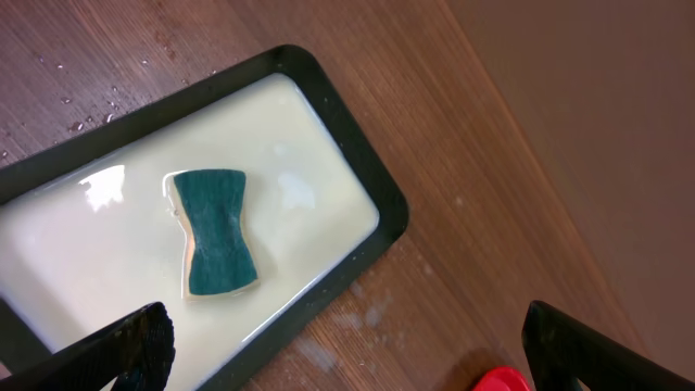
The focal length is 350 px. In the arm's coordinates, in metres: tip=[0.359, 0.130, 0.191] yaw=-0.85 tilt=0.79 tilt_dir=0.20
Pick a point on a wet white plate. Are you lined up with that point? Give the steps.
Wet white plate: pixel (92, 239)
Going straight down, the gripper lands at: (234, 290)
Offset right in the image ≈ -0.091 m
Offset up in the image ≈ 0.032 m
Image right, in the arm's axes = (cos(yaw), sin(yaw)) = (cos(-0.85), sin(-0.85)) = (0.660, -0.751)
Image up, in the arm's axes = (-sin(yaw), cos(yaw)) = (0.751, 0.660)
Move = offset right × image right + offset up × image up = -0.091 × (0.660, -0.751) + 0.032 × (0.751, 0.660) = (-0.036, 0.089) m
Goal = tip + move = (0.359, 0.130) + (-0.036, 0.089) = (0.323, 0.219) m
Length of the move = √((-0.036)² + 0.089²) = 0.096 m
Lined up (within 0.02 m)? 0.096 ≥ 0.02, so no
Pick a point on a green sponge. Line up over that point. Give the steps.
Green sponge: pixel (209, 188)
Going straight down, the gripper lands at: (234, 290)
Offset right in the image ≈ -0.023 m
Offset up in the image ≈ 0.069 m
Image right, in the arm's axes = (cos(yaw), sin(yaw)) = (cos(-0.85), sin(-0.85)) = (0.660, -0.751)
Image up, in the arm's axes = (-sin(yaw), cos(yaw)) = (0.751, 0.660)
Move = offset right × image right + offset up × image up = -0.023 × (0.660, -0.751) + 0.069 × (0.751, 0.660) = (0.037, 0.063) m
Goal = tip + move = (0.359, 0.130) + (0.037, 0.063) = (0.396, 0.193) m
Length of the move = √(0.037² + 0.063²) = 0.073 m
Lined up to begin with (within 0.02 m)? 0.073 ≥ 0.02, so no
